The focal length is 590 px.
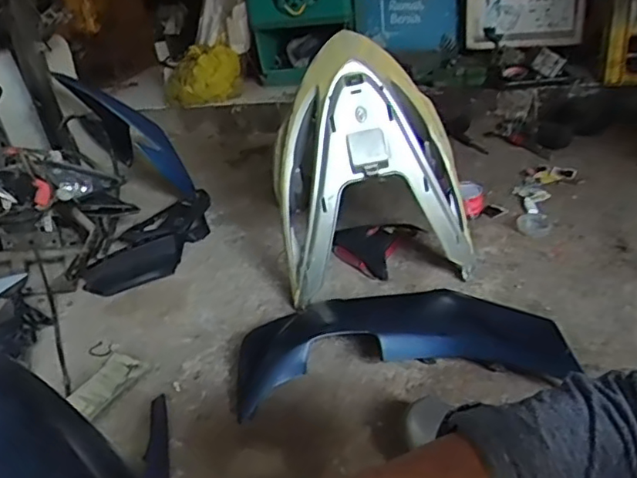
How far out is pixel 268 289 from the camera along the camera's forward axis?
129.0 cm

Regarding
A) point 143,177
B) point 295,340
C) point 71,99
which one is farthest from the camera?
point 143,177

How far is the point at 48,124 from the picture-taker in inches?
58.59

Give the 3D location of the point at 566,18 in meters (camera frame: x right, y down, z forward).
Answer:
(0.930, -0.826, 2.203)

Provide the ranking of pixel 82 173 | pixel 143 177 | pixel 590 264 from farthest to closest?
1. pixel 143 177
2. pixel 82 173
3. pixel 590 264

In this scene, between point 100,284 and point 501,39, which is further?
point 501,39

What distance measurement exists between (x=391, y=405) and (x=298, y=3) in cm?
154.0

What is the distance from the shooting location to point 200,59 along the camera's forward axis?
80.72 inches

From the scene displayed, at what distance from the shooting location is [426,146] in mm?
1179

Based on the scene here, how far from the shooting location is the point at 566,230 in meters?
1.39

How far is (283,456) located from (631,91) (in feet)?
5.34

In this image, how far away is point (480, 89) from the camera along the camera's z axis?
2.08 meters

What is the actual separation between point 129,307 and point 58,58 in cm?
88.4

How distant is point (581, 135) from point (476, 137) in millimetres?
314

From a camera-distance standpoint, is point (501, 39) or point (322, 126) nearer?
point (322, 126)

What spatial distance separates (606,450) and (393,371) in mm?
706

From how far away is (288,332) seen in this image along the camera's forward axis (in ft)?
3.57

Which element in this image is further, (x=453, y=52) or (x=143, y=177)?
(x=453, y=52)

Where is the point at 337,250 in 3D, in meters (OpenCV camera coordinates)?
(0.044, 0.026, 1.359)

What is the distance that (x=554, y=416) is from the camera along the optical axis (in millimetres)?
358

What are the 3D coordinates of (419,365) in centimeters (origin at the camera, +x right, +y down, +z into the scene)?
(17.6, 22.2, 102.7)

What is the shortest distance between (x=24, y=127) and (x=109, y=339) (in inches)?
28.32

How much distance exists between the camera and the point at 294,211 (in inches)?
46.50
